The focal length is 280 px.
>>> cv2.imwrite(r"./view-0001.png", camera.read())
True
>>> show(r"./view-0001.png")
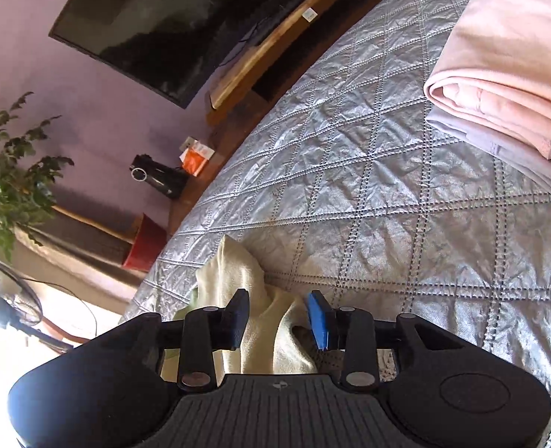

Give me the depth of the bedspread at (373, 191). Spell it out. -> nineteen centimetres
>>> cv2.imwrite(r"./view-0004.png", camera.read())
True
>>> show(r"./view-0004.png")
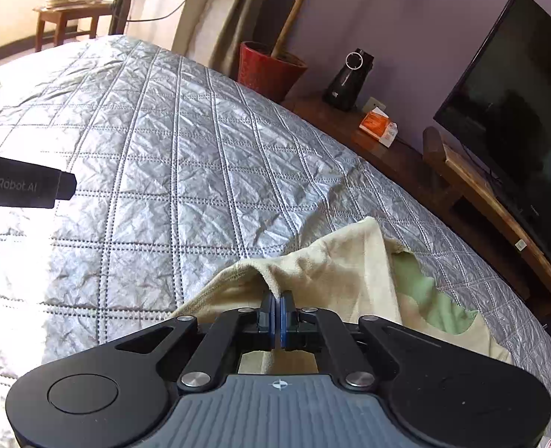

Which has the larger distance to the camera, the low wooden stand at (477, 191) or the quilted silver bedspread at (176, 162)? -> the low wooden stand
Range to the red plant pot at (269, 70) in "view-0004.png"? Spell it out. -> eighty-two centimetres
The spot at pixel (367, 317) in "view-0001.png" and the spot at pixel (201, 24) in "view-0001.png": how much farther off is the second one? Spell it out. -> sixty-four centimetres
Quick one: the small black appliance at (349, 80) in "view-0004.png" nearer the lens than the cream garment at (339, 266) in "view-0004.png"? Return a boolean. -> false
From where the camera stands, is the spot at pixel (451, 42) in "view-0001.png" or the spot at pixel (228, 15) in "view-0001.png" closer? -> the spot at pixel (451, 42) in "view-0001.png"
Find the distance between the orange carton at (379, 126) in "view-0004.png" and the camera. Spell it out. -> eighty-nine centimetres
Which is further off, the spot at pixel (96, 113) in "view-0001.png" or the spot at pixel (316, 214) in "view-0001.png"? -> the spot at pixel (96, 113) in "view-0001.png"
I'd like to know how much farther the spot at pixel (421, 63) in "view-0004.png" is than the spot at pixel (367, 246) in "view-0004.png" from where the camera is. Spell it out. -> sixty-seven centimetres
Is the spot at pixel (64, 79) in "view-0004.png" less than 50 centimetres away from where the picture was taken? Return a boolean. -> true
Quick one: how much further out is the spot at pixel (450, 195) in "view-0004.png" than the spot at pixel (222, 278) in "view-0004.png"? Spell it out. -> fifty-nine centimetres
